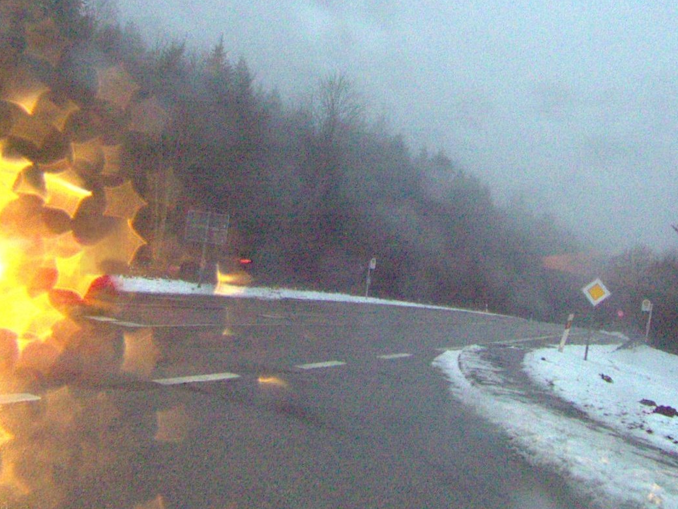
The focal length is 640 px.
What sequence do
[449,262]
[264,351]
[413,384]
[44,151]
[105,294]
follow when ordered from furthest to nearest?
[449,262] > [44,151] > [105,294] > [264,351] > [413,384]

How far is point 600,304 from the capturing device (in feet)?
57.2

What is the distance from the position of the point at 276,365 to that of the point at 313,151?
4830 cm

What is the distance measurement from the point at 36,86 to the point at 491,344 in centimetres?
2737

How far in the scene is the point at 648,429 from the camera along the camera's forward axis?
309 inches

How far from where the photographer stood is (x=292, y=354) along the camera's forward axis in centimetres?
1122

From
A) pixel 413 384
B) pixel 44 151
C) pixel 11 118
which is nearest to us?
pixel 413 384

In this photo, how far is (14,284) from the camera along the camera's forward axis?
1150 cm

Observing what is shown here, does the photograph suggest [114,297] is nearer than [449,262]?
Yes

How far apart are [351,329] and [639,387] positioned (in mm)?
7556

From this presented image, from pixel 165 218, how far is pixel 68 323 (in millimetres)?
22167

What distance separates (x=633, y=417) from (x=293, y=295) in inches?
1094

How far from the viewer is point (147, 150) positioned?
32182 millimetres

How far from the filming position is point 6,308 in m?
11.3

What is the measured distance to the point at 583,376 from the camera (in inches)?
550

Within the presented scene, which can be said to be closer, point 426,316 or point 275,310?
point 275,310

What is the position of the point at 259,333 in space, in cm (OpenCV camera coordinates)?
(-170, 162, 1379)

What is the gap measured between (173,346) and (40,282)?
3219mm

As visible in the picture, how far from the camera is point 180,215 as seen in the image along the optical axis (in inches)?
1438

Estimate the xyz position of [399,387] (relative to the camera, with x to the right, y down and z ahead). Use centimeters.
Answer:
(91, 189, 944)

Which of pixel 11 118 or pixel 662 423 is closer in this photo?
pixel 662 423

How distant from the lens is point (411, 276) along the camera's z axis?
2670 inches

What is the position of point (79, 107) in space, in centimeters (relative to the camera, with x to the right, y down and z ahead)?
(-1444, -787, 3677)
